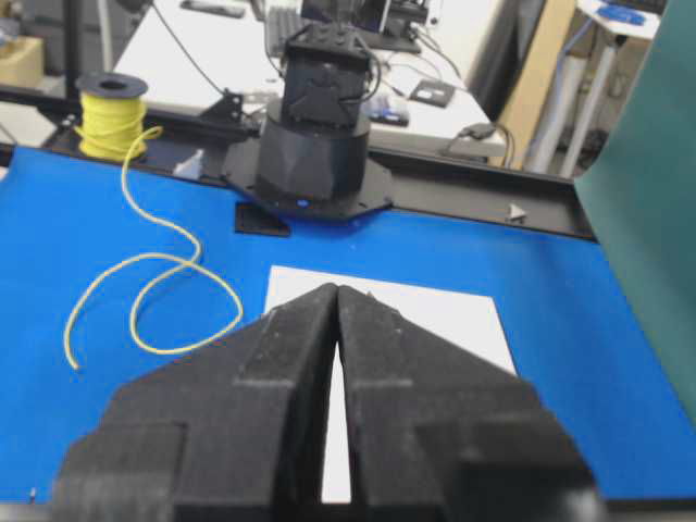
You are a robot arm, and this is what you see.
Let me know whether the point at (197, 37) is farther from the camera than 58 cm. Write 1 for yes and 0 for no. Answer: 1
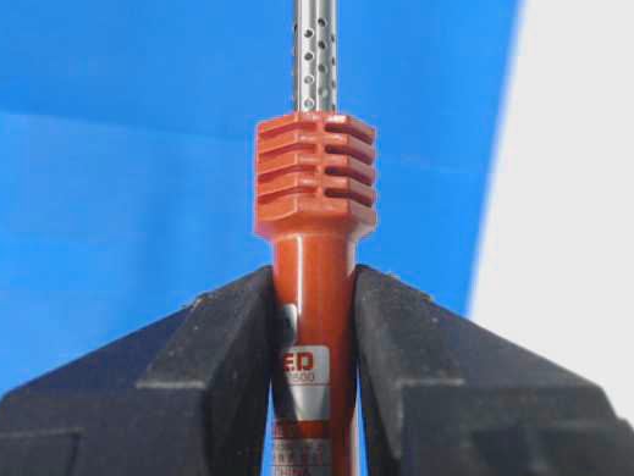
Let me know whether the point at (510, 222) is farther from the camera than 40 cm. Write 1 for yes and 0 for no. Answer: 0
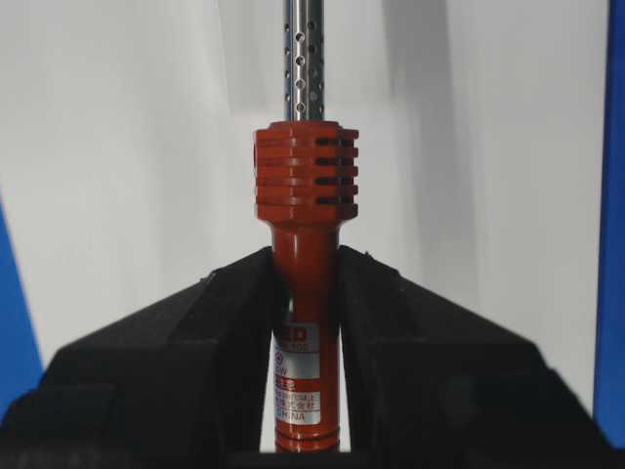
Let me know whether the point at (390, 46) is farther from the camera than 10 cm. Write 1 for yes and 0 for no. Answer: 1
